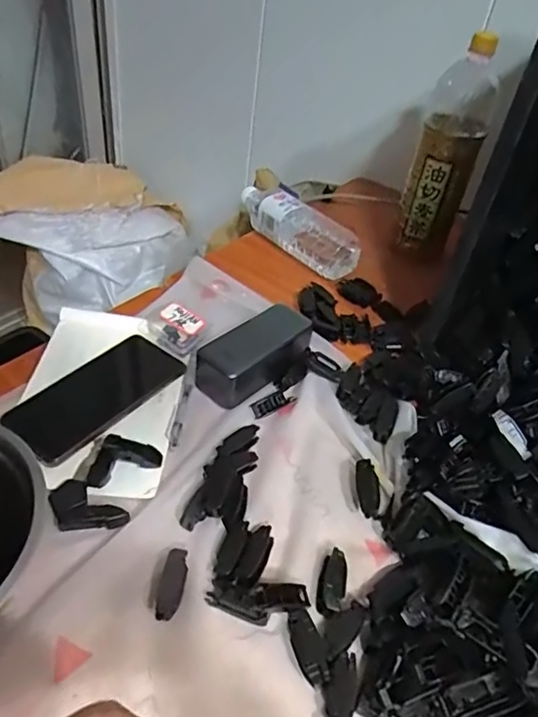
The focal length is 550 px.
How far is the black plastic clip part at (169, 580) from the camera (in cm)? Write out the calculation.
Opposite edges: (180, 548), (163, 620)
Real size: about 5.5 cm
Size in pixels = sqrt((180 - 163)^2 + (620 - 548)^2) = 74 px
Depth = focal length * real size / size in pixels = 550 * 5.5 / 74 = 40.9 cm
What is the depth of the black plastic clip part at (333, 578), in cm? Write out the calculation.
Opposite edges: (337, 547), (327, 617)
Real size: about 5.5 cm
Size in pixels = sqrt((337 - 327)^2 + (617 - 547)^2) = 71 px
Depth = focal length * real size / size in pixels = 550 * 5.5 / 71 = 42.6 cm
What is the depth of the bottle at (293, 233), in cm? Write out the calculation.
Opposite edges: (241, 195), (356, 266)
Real size: about 19.2 cm
Size in pixels = sqrt((356 - 241)^2 + (266 - 195)^2) = 135 px
Depth = focal length * real size / size in pixels = 550 * 19.2 / 135 = 78.2 cm
